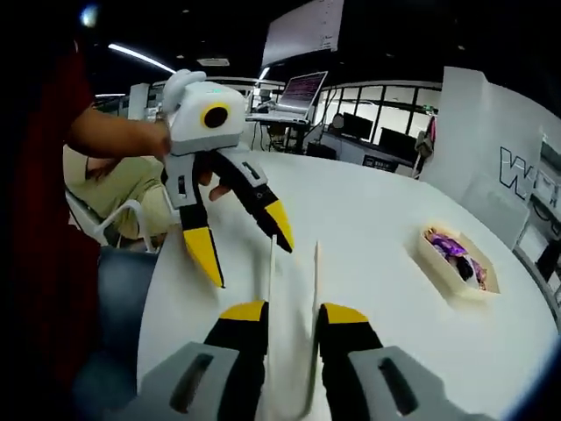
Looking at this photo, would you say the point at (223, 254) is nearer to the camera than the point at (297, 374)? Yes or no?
No
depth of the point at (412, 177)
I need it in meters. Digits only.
2.146
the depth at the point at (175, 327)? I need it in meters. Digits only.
0.100
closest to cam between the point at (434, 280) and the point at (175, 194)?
point at (175, 194)
